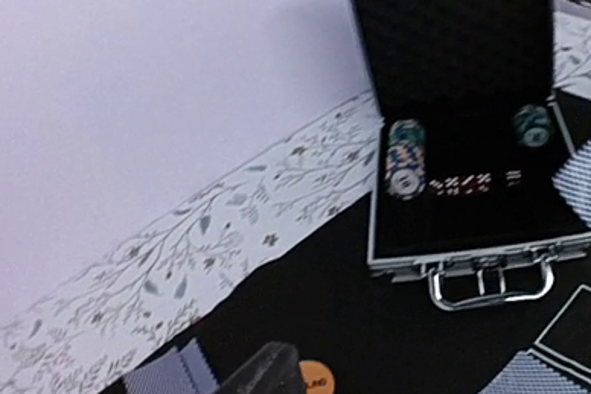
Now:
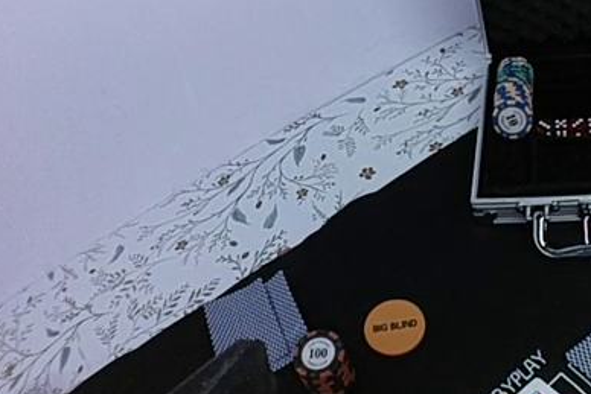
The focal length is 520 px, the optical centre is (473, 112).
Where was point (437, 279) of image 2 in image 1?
[343, 338]
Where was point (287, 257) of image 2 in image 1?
[198, 326]
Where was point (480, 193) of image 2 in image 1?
[377, 254]
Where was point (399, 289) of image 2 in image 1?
[308, 350]
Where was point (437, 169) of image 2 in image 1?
[336, 233]
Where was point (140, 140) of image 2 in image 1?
[51, 214]
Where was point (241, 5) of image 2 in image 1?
[142, 79]
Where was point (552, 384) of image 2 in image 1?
out of view
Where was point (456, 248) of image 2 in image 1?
[358, 308]
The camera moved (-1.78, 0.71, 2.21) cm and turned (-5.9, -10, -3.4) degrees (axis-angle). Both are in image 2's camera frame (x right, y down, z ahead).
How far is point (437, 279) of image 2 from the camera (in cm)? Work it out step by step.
Same point in image 1: (343, 338)
Lens distortion: too large to triangulate
Depth by eye ≈ 40.1 cm
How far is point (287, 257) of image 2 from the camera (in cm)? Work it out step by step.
Same point in image 1: (198, 326)
Lens distortion: too large to triangulate
Depth by eye ≈ 43.5 cm
